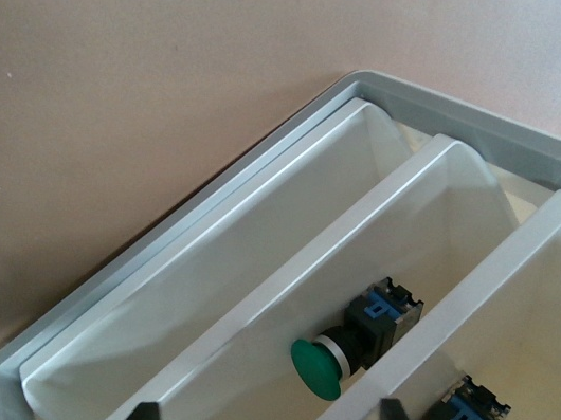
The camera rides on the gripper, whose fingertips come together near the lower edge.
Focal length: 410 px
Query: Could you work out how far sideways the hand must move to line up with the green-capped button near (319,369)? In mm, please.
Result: right 22 millimetres
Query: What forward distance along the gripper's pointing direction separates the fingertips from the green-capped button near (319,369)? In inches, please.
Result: ~2.0 inches
